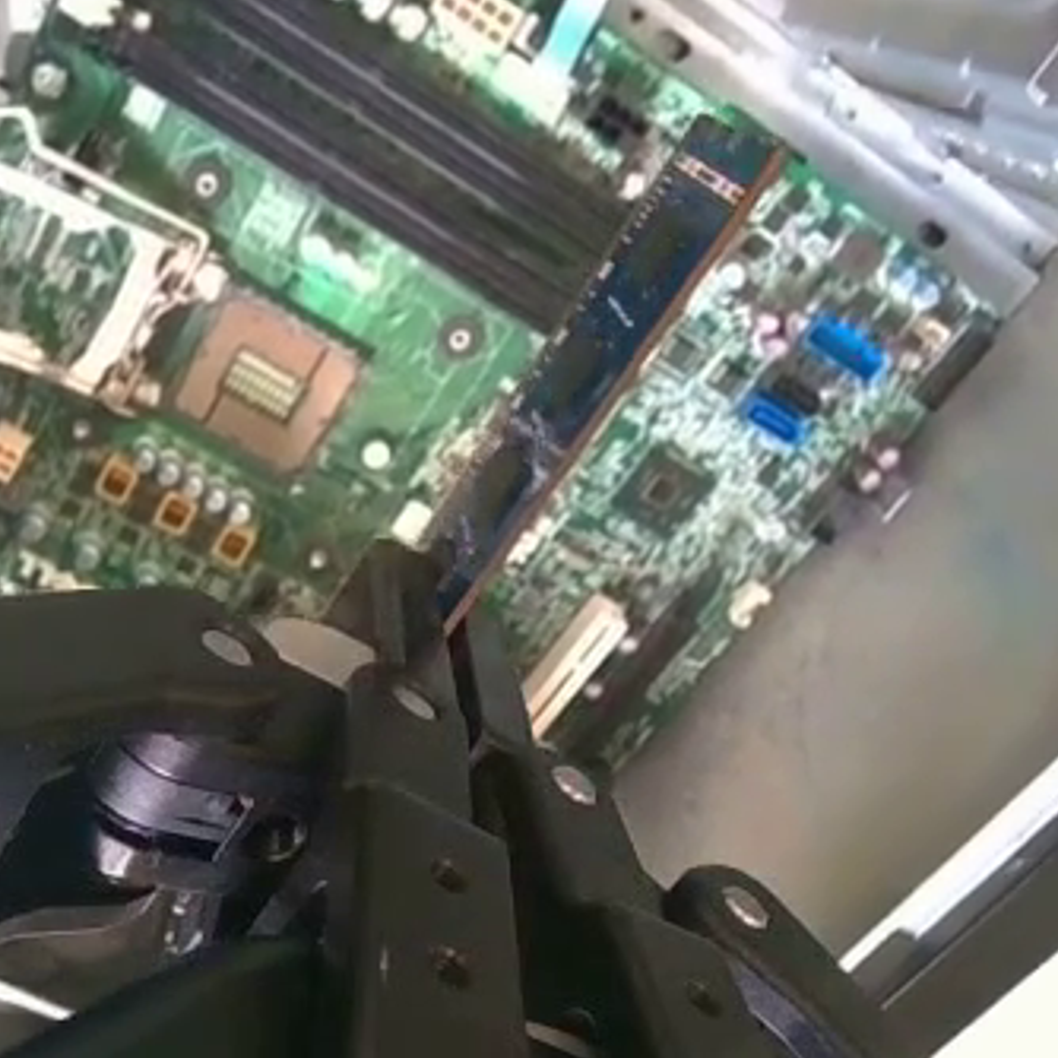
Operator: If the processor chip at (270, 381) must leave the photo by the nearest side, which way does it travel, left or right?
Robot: left
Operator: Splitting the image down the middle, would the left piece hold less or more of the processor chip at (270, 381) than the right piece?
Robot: more
